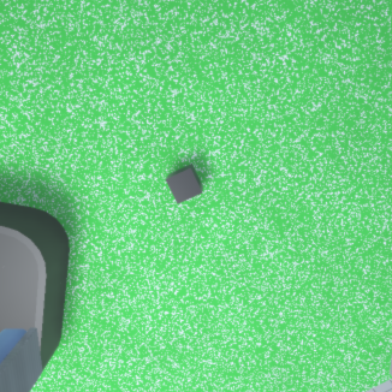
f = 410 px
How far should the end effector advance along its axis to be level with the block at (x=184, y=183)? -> about 293 mm
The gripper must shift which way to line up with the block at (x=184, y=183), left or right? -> left
